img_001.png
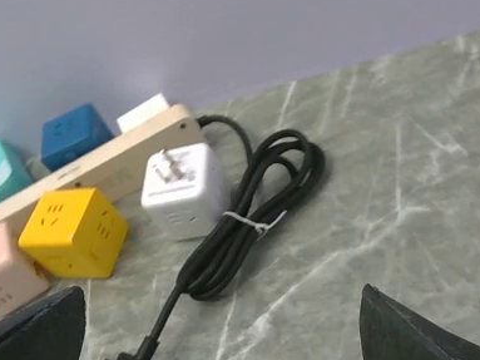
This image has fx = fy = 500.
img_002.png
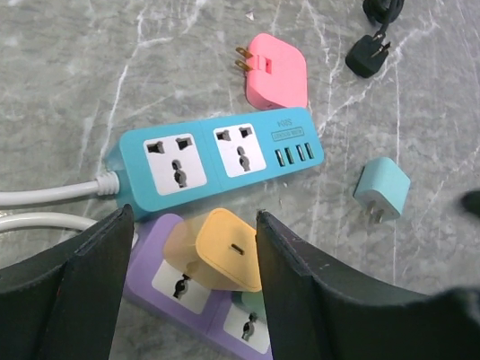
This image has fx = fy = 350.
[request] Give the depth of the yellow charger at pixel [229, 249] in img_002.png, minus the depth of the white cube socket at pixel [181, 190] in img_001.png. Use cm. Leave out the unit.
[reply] -22.1
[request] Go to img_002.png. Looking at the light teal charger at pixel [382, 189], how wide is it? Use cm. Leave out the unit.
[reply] 5.0
